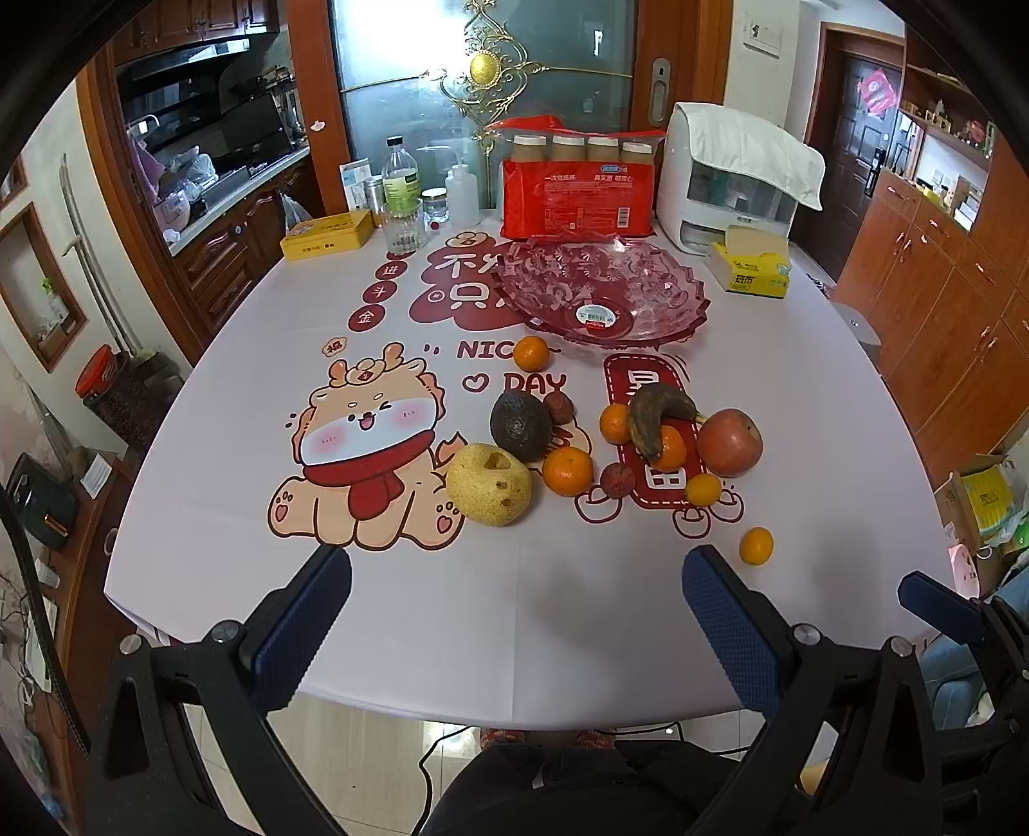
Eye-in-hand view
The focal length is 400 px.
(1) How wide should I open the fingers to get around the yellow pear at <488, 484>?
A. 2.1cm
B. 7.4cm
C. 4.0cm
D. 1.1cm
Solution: B
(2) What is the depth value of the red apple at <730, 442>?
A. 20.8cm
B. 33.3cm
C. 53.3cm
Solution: B
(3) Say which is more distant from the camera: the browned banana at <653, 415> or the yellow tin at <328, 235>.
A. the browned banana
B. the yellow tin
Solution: B
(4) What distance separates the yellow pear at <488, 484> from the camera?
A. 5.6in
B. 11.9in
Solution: B
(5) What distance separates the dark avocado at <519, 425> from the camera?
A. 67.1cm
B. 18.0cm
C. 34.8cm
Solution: C
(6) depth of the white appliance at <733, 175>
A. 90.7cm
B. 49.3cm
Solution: B
